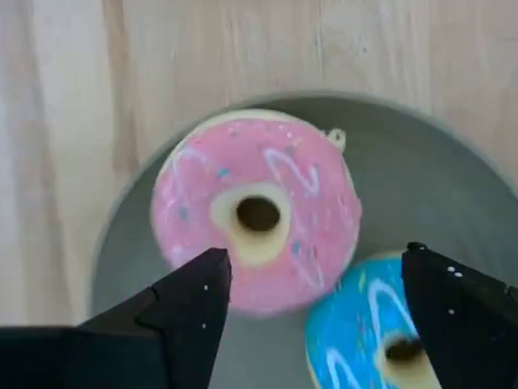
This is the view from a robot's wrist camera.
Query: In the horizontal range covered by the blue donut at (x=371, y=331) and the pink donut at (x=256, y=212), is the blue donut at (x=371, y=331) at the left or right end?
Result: right
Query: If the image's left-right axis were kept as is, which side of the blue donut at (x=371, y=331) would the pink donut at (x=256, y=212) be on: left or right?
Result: left
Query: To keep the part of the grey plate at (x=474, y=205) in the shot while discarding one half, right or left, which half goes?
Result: left
